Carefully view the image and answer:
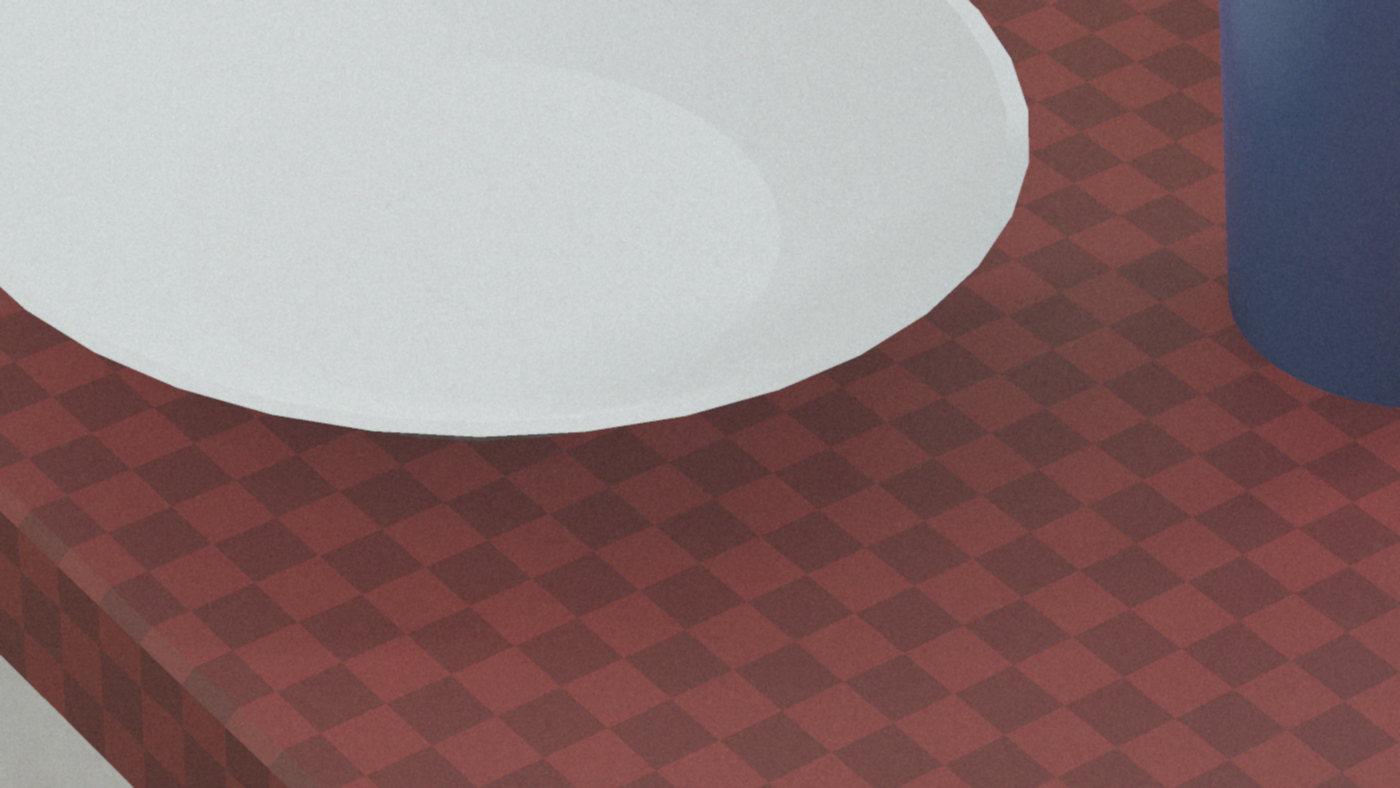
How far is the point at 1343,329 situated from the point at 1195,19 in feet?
0.327

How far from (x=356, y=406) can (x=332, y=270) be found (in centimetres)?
4.1

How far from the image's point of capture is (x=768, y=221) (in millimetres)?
697

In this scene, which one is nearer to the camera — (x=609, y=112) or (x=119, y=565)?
(x=119, y=565)

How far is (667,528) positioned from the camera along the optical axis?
0.645 metres

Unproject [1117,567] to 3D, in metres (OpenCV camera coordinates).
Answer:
(0.054, 0.023, 0.642)

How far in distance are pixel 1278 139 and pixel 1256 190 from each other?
0.012 metres

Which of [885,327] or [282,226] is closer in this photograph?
[885,327]

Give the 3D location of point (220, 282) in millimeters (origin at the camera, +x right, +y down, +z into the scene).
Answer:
(-66, -15, 680)

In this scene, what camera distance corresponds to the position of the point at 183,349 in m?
0.653

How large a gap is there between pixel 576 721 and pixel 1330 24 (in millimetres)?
133

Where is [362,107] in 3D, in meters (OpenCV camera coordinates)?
(-0.049, -0.042, 0.717)

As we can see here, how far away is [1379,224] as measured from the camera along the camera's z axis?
25.66 inches

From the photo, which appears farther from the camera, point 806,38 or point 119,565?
point 806,38

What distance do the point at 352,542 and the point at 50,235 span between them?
66 millimetres

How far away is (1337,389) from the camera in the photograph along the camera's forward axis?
67.4 cm

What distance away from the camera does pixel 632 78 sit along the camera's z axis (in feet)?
2.379

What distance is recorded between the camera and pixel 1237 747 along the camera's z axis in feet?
2.011

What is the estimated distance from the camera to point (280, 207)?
69.5 cm

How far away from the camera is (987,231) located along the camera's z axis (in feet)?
2.171

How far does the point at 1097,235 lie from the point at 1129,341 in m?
0.026
